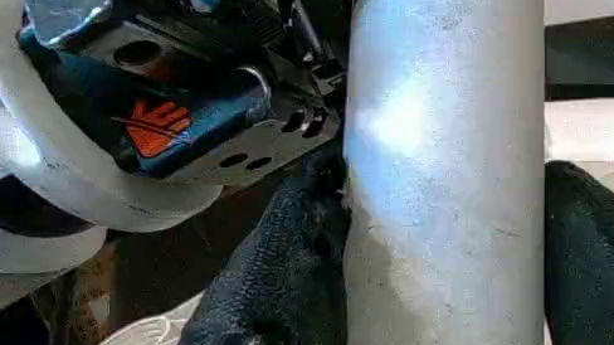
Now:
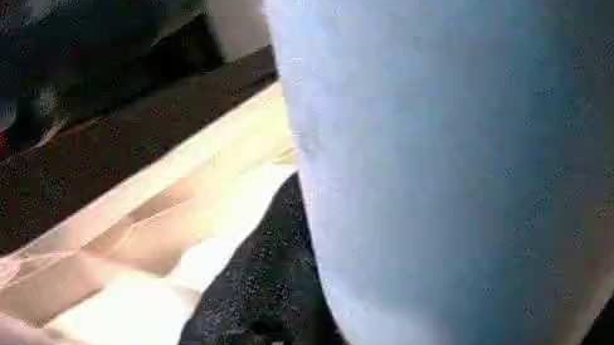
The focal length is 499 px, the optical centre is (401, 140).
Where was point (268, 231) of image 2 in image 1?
on the gripper
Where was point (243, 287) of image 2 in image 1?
on the gripper
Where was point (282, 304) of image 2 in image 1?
on the gripper
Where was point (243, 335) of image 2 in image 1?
on the gripper
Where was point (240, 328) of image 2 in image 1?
on the gripper
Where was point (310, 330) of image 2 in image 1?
on the gripper
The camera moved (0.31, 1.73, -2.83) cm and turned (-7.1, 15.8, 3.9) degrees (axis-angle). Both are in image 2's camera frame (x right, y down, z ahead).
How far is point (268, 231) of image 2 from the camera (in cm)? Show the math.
In image 1: it moves with the camera, so can't triangulate
Depth by eye ≈ 8.5 cm
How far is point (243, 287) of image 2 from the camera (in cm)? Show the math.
In image 1: it moves with the camera, so can't triangulate
Depth by eye ≈ 7.4 cm
